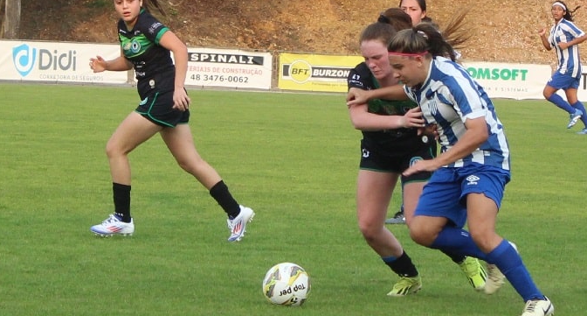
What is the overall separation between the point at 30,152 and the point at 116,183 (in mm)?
10859

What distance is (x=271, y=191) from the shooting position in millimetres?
21236

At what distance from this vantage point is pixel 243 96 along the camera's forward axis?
176 feet

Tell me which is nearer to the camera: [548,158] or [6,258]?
[6,258]

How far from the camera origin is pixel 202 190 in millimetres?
21179

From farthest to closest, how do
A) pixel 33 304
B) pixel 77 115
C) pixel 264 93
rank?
1. pixel 264 93
2. pixel 77 115
3. pixel 33 304

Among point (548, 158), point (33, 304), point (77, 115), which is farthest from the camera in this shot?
point (77, 115)

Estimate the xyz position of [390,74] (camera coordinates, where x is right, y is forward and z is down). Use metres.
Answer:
(0.53, 11.90, -0.45)

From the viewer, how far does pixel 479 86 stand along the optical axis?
10.9m

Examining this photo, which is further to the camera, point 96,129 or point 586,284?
point 96,129

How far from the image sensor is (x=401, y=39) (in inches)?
424

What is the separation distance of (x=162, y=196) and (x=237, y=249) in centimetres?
530

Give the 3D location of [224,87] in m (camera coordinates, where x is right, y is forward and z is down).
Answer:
(-1.90, 60.42, -1.93)

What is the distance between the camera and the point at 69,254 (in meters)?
14.2

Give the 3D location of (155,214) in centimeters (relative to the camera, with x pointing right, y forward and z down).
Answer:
(-115, 1818, 46)

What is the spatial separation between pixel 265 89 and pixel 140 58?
45.2 metres

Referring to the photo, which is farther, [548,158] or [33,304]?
[548,158]

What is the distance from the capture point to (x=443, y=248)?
11.7 metres

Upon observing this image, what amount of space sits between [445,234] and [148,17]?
15.2 feet

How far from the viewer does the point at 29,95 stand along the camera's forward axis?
4801 centimetres

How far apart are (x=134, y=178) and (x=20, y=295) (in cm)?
1105

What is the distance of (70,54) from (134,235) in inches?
1708

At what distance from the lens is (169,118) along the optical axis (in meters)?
15.7
